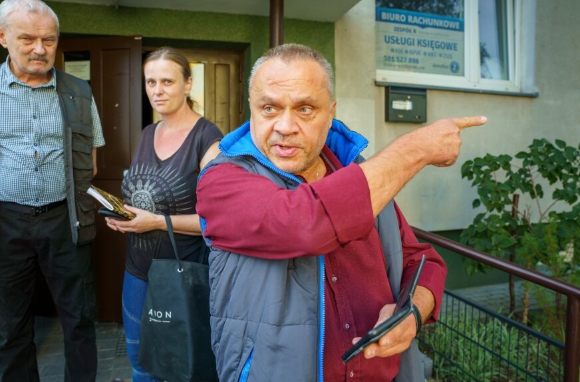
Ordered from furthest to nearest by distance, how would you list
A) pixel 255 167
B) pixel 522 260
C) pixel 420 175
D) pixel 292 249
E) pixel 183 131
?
pixel 420 175
pixel 522 260
pixel 183 131
pixel 255 167
pixel 292 249

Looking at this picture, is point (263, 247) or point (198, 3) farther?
point (198, 3)

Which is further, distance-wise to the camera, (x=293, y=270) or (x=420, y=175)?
(x=420, y=175)

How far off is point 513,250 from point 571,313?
7.80 ft

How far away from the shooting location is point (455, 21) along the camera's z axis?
210 inches

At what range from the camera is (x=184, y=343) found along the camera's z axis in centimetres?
187

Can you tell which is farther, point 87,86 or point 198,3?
point 198,3

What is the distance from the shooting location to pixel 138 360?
1.98 m

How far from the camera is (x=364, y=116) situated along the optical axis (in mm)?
4672

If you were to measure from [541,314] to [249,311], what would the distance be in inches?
150

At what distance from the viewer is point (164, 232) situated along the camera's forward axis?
211cm

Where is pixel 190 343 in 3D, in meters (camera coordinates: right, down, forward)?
(-0.40, 0.62, 1.86)

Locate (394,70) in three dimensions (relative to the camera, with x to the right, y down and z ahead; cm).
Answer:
(116, -133, 506)

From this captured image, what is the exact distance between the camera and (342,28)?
4.57 metres

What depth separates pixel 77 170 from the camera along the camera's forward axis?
2.58m

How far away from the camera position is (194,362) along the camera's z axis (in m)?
1.85

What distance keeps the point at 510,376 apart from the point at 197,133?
8.53 feet

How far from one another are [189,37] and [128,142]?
43.6 inches

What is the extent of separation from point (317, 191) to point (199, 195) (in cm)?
36

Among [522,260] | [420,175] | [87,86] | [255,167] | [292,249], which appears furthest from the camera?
[420,175]

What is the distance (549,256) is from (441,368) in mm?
1278

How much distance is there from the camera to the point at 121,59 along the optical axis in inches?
156

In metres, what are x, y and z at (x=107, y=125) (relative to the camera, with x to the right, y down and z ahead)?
(-1.62, -0.58, 4.06)
